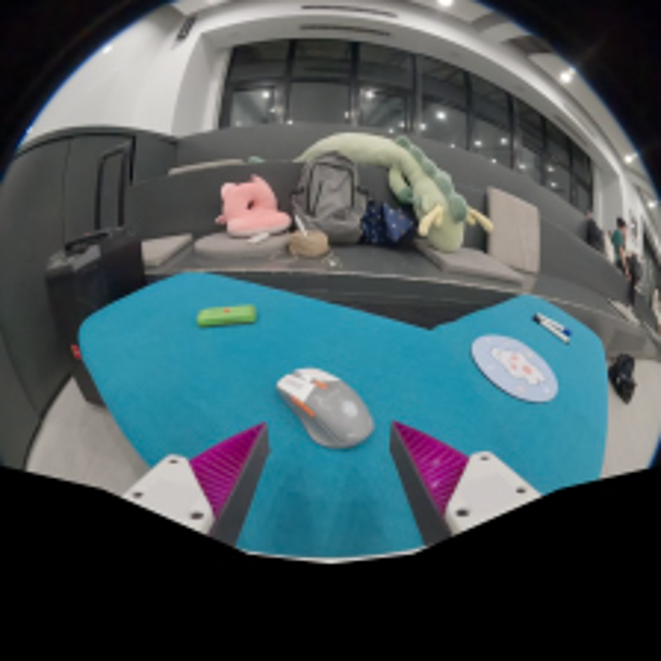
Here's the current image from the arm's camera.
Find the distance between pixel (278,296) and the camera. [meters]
roughly 0.584 m
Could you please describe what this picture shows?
A gripper with magenta-sided fingers reaches over a teal surface holding a computer mouse, a green object, a round coaster-like disc and a marker-like object, with plush toys and a backpack on tiered seating behind.
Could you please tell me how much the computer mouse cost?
I can't tell its price from the photo.
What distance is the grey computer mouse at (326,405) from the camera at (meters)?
roughly 0.257 m
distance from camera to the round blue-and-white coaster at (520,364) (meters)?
roughly 0.376 m
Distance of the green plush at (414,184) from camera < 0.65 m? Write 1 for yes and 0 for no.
0
